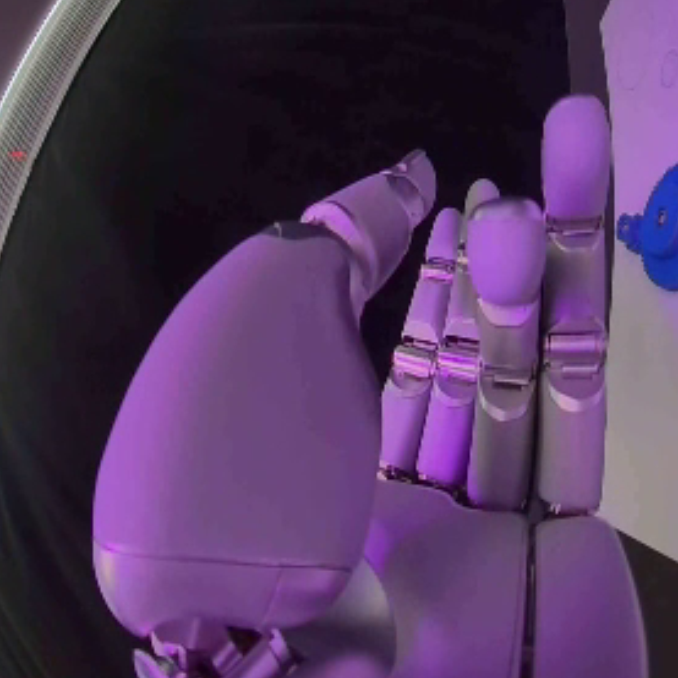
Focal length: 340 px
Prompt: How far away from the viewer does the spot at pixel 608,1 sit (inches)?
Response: 8.0 in

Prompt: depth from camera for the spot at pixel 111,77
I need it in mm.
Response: 832 mm

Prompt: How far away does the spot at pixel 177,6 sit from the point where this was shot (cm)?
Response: 81.2 cm

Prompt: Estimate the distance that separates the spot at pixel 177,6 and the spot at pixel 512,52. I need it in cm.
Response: 104.4 cm

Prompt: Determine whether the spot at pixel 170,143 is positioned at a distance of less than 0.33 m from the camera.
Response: No

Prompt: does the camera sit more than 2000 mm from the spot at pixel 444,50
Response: No

